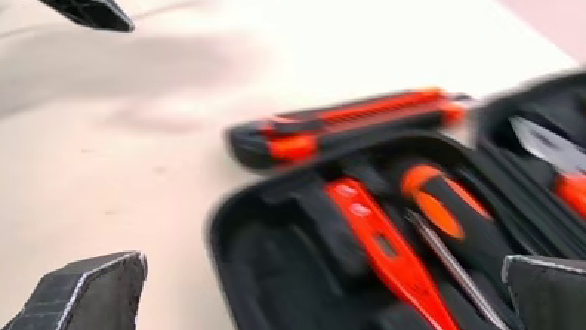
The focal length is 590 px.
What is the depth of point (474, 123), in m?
0.311
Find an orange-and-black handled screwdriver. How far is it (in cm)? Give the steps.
Position in the image: (280, 139)
Edge pixels: (231, 150), (466, 101)
Size in pixels = √((466 - 231)² + (150 - 101)²) = 240 px
Real size ≈ 14.6 cm
Depth = focal length · real size / size in pixels = 590 · 14.6 / 240 = 35.9 cm
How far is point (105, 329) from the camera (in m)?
0.081
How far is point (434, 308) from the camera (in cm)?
24.4
